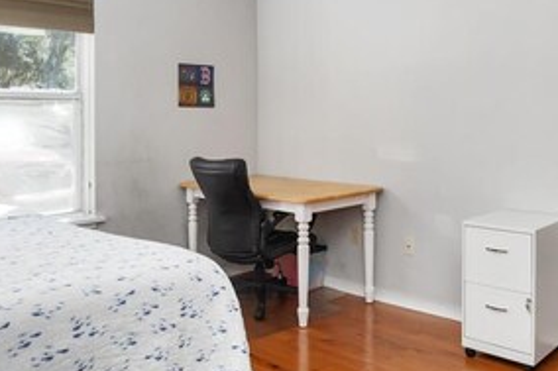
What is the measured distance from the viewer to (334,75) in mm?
4155

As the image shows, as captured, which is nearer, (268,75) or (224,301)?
(224,301)

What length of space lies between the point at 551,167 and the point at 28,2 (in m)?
3.06

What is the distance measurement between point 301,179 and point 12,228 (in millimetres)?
2352

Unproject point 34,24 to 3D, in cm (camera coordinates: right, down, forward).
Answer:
(-140, -94, 340)

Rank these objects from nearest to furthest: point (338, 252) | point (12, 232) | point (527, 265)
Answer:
point (12, 232), point (527, 265), point (338, 252)

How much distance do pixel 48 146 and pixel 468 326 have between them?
262 cm

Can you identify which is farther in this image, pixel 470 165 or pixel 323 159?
pixel 323 159

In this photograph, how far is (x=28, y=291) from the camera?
161 centimetres

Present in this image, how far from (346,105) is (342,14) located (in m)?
0.64

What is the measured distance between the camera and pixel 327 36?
4.17 meters

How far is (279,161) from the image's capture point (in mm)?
4597

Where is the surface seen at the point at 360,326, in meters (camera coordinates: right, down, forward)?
(0.48, 0.80, 3.57)

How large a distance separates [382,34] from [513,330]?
198cm

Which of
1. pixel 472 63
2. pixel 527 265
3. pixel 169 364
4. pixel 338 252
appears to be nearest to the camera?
pixel 169 364

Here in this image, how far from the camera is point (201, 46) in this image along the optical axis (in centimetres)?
427

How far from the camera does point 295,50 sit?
173 inches

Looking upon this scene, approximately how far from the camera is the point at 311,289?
427cm

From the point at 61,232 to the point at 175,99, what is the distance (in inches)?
78.4

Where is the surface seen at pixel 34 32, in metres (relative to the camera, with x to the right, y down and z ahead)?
(-1.45, -0.92, 3.52)

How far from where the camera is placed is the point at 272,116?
4.62 m

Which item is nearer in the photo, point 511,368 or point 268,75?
point 511,368

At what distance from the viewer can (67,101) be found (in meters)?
3.72
